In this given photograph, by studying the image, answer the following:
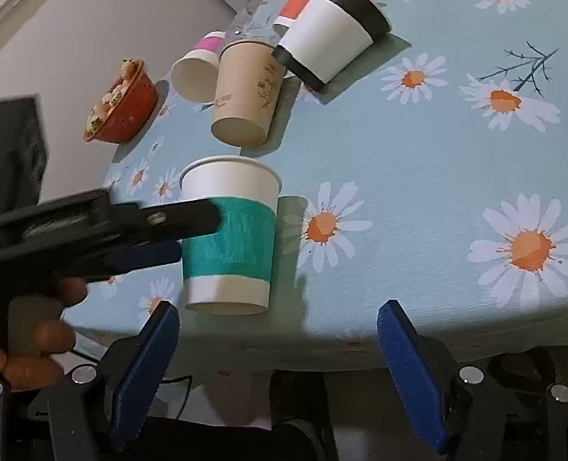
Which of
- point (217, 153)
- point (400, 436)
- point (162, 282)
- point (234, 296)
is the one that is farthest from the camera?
point (400, 436)

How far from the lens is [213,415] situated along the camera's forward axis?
2.462ft

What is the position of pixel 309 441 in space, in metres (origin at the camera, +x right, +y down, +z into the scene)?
(0.045, 0.353, 0.496)

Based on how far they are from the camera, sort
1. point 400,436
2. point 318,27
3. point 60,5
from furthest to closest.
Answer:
point 60,5, point 400,436, point 318,27

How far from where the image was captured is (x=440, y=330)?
0.523 feet

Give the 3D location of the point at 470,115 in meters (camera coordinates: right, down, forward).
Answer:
(0.120, -0.073, 0.188)

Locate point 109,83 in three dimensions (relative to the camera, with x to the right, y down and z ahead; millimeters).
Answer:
(-547, -460, 904)

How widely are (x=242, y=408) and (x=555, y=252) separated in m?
0.741

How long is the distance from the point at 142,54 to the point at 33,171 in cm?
109.2

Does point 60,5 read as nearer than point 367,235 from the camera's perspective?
No

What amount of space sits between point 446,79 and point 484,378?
0.696ft

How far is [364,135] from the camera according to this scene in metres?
0.238

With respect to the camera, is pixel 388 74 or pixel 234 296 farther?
pixel 388 74

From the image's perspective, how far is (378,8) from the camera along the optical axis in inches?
8.72

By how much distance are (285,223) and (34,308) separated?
177mm

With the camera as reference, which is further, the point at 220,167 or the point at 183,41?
the point at 183,41

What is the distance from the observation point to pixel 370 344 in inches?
7.56

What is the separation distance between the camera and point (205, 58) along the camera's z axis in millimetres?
358

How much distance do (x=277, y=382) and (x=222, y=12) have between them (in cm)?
164.6

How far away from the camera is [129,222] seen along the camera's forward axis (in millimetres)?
136

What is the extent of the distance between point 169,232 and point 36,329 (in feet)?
0.301

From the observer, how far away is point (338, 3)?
22.4cm

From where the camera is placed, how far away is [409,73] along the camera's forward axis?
23.3 cm
